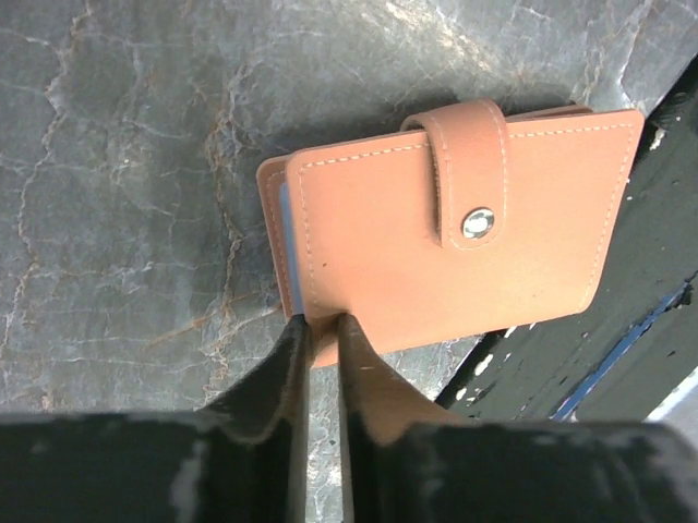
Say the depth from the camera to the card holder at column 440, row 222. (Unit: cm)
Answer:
The camera is 12.8 cm from the card holder at column 440, row 222.
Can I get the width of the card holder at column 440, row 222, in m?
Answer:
About 0.104 m, judging by the image.
